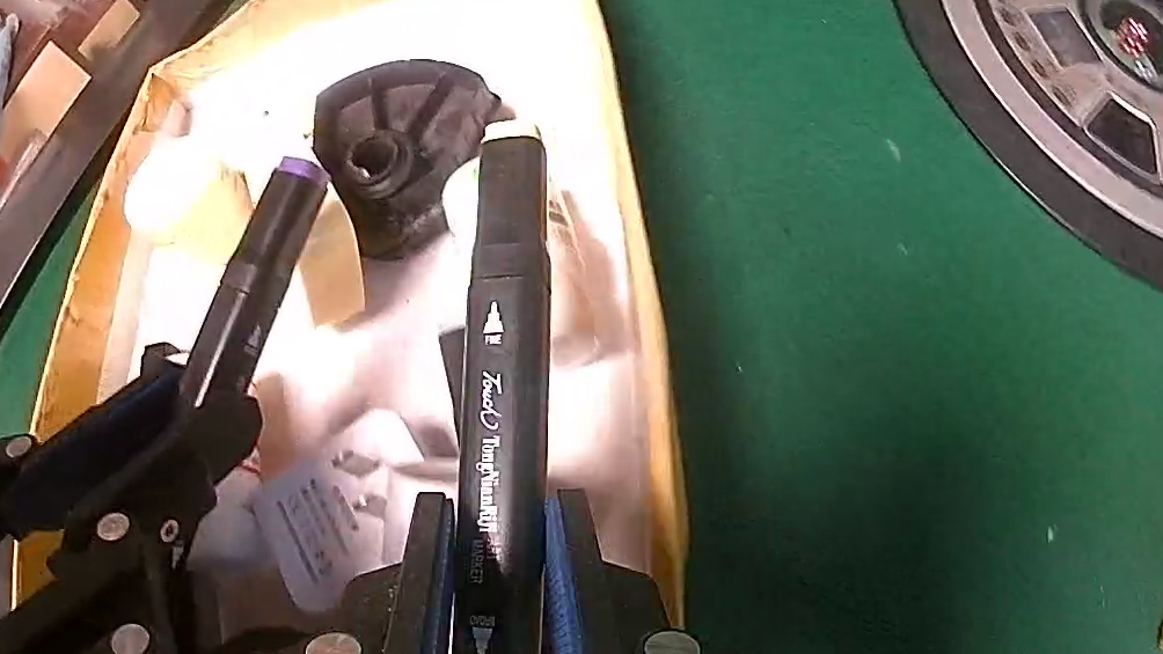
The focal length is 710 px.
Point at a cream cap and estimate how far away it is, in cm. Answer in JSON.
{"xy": [502, 433], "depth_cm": 11.8}
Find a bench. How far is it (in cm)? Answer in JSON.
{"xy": [832, 132], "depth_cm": 18.6}
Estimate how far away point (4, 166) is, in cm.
108.9
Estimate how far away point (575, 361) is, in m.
0.175
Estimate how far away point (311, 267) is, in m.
0.182
